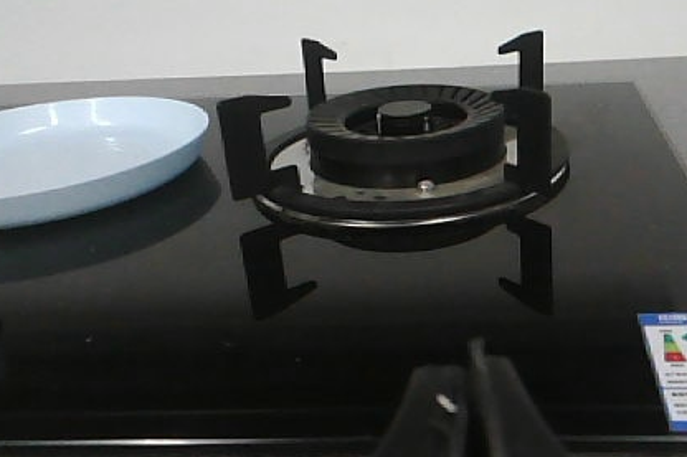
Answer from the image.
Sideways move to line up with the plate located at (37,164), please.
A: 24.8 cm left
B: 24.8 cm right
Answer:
A
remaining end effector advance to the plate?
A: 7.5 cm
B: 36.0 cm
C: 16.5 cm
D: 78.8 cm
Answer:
B
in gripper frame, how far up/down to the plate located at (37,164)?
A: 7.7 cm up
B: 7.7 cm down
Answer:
B
